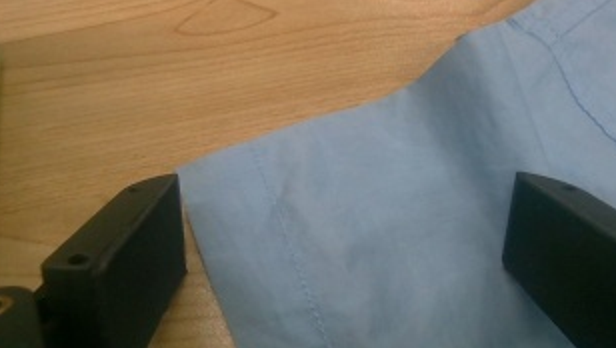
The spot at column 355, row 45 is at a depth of 0.130m.
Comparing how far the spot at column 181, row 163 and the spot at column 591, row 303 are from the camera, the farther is the spot at column 181, row 163.
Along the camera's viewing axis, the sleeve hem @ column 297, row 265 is 0.089m out.
